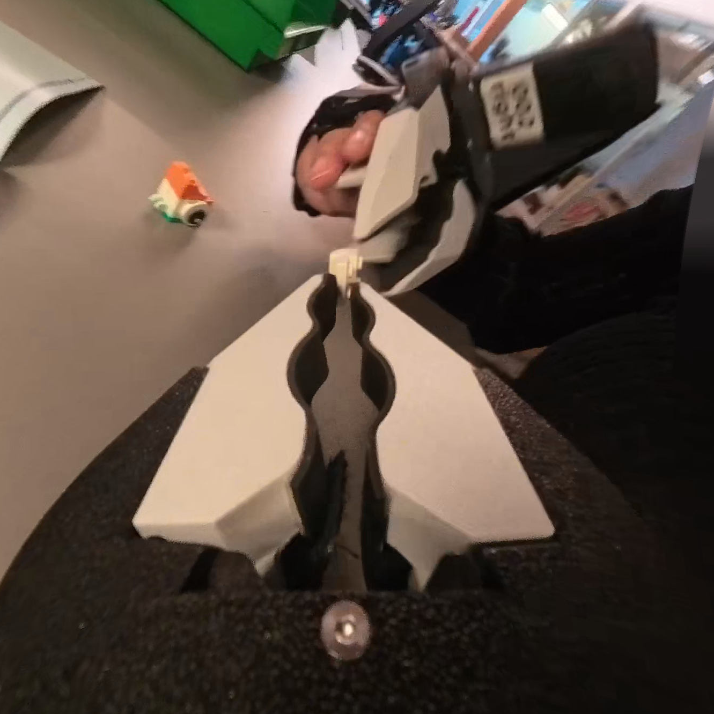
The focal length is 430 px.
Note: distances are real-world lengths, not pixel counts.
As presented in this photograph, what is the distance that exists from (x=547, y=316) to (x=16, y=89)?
37.2cm

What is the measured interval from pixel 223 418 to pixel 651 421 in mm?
229

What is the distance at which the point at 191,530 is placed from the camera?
65mm

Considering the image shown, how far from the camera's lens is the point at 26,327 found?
147 millimetres

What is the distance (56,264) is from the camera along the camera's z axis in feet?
0.545

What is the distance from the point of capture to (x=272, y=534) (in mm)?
71

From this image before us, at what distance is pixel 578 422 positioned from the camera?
0.254 m

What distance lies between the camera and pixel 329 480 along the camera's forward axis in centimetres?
19.3

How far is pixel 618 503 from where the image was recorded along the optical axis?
0.234 ft

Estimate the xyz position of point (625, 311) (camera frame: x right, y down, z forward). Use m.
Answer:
(0.206, -0.037, 0.339)

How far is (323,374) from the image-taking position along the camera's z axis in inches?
4.32

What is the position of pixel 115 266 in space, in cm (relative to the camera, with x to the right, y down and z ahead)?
(-10.6, -4.0, 18.4)

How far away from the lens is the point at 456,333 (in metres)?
0.356

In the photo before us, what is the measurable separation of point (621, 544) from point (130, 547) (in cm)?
7.1

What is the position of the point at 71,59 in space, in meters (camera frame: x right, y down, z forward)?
(-0.174, -0.182, 0.246)

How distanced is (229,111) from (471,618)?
0.385m
